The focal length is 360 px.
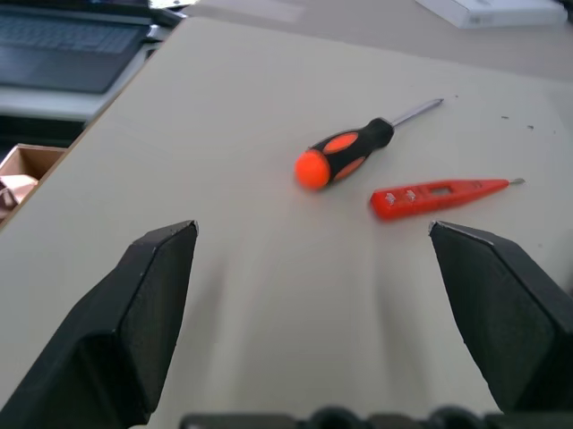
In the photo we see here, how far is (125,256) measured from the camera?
2.89 inches

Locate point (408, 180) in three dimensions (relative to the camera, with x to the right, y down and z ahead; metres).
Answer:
(0.076, -0.022, 0.220)

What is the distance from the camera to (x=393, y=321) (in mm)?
156

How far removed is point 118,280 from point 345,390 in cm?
10.2

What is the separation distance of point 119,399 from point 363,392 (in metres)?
0.097

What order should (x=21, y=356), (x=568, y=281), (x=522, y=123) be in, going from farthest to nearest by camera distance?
(x=522, y=123), (x=568, y=281), (x=21, y=356)

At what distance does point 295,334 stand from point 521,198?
175 millimetres

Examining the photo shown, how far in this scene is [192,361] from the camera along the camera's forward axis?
135mm

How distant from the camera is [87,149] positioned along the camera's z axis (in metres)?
0.213

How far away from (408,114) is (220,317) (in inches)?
8.38

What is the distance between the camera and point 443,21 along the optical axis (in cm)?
45.3

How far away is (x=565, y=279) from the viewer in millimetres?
179

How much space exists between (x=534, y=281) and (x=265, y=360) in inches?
3.97

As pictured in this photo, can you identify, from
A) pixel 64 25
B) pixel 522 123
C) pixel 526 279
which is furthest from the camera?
pixel 64 25

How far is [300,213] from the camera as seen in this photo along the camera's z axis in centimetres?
19.3

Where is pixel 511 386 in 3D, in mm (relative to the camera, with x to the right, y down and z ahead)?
(44, 33, 68)

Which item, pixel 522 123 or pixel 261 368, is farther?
pixel 522 123

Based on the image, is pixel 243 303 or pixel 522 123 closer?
pixel 243 303

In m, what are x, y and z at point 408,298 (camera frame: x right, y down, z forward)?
(0.057, 0.038, 0.165)

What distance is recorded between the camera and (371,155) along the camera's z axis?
23.4cm

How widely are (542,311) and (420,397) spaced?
0.091 metres

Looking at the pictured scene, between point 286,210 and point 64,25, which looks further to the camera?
point 64,25

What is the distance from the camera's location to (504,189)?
0.227 metres
